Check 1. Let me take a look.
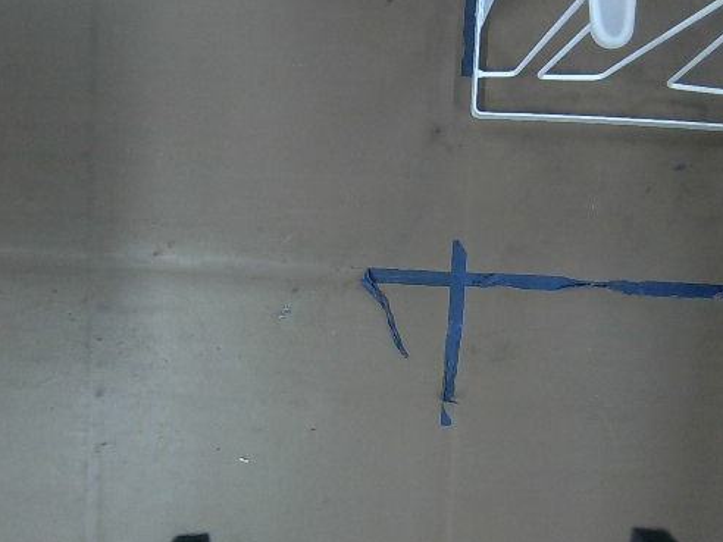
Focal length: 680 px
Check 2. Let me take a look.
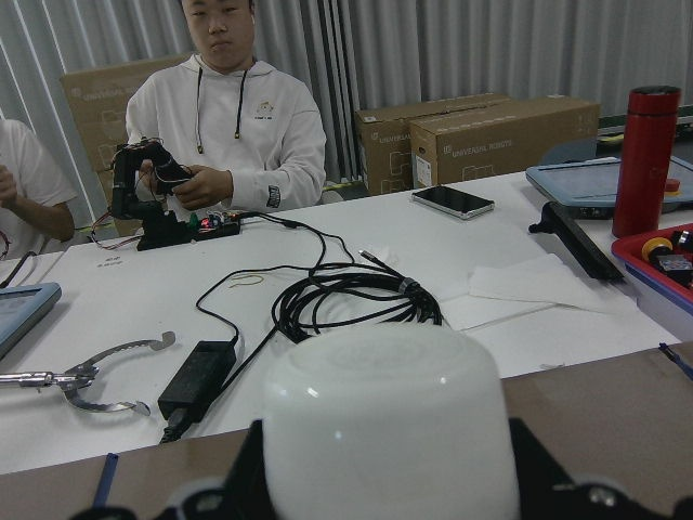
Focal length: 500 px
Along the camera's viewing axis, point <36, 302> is 0.760 metres out.
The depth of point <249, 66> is 1.382 metres.
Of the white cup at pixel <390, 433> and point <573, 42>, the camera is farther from point <573, 42>.
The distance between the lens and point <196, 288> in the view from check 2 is 0.813 metres.
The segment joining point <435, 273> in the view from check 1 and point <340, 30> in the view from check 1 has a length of 0.175 metres.
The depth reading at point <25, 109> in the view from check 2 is 2.869 metres.
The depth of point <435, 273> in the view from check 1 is 0.468 metres.
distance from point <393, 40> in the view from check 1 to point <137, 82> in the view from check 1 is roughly 0.175 metres
